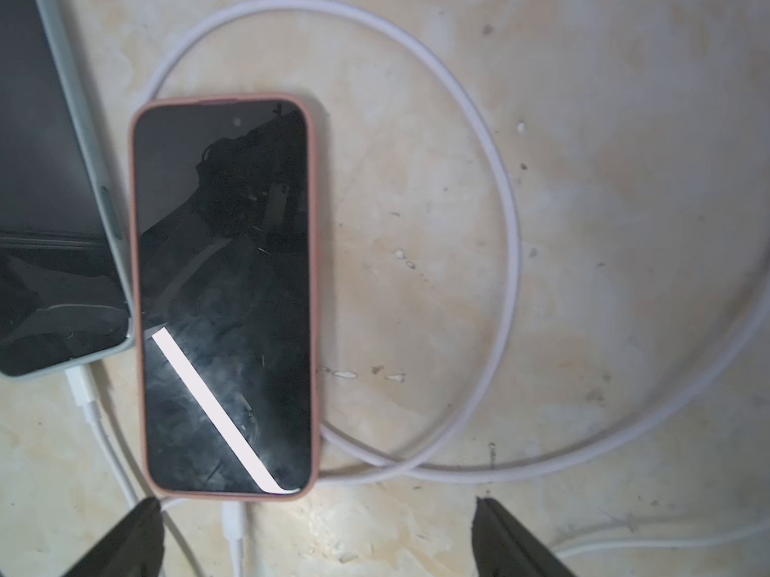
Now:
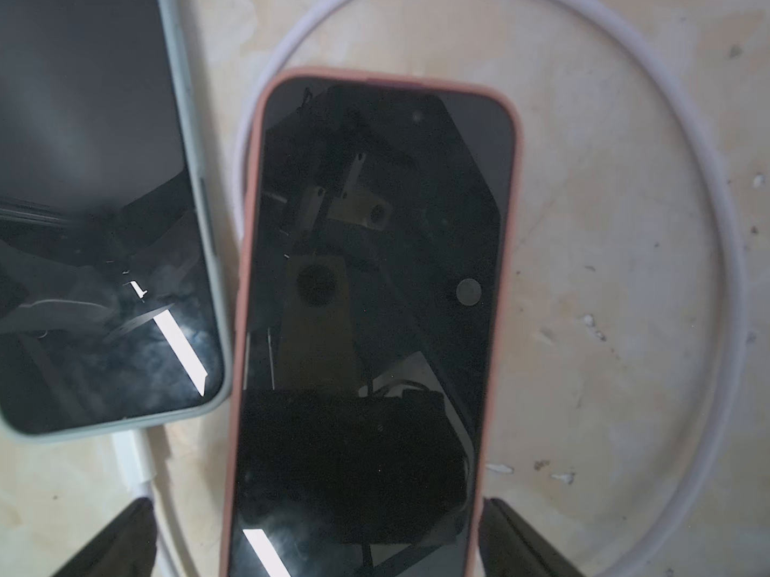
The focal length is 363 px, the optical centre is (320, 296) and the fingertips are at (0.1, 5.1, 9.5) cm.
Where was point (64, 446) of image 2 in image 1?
[41, 386]
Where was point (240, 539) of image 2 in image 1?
[153, 434]
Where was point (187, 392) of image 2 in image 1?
[110, 336]
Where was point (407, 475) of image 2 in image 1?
[264, 380]
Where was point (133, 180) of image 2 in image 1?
[73, 200]
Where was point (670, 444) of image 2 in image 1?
[478, 344]
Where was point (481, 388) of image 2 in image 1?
[308, 314]
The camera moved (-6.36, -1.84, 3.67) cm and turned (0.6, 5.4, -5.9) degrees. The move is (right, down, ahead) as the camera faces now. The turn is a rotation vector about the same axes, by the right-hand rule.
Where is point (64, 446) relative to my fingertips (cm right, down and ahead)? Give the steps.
Match in image 1: (41, 386)
Lens distortion: small
Corrected for the turn = (41, 386) rotated by (-0.6, -5.4, 5.9) degrees = (-28, 364)
Shift in x = -28 - 64 = -92 px
Pixels from centre = -28 - 320 = -348 px
Depth = (focal length · move right - pixels from centre · move ahead) / shift = (363 · (-6.36) - (-348) · 3.67) / (-92) = (-2308.68 - (-1277.16)) / (-92) = -1031.52 / (-92) = 11.2 cm
Right of the camera ≈ -7.9 cm
Down from the camera ≈ 4.3 cm
From the fingertips = (right, down, depth) - fingertips = (-7.9, 4.3, 11.2) - (0.1, 5.1, 9.5) = (-8.0, -0.8, 1.7) cm
If I closed now, would that point be between the fingertips? no
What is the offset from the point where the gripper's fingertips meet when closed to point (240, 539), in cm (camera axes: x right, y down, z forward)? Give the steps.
Match in image 1: (153, 434)
Lens distortion: small
Corrected for the turn = (153, 434) rotated by (-0.6, -5.4, 5.9) degrees = (94, 425)
Shift in x = 94 - 240 = -146 px
Pixels from centre = 94 - 320 = -226 px
Depth = (focal length · move right - pixels from centre · move ahead) / shift = (363 · (-6.36) - (-226) · 3.67) / (-146) = (-2308.68 - (-829.42)) / (-146) = -1479.26 / (-146) = 10.1 cm
Right of the camera ≈ -2.2 cm
Down from the camera ≈ 6.3 cm
From the fingertips = (right, down, depth) - fingertips = (-2.2, 6.3, 10.1) - (0.1, 5.1, 9.5) = (-2.3, 1.2, 0.6) cm
If I closed now, would that point be between the fingertips? maybe
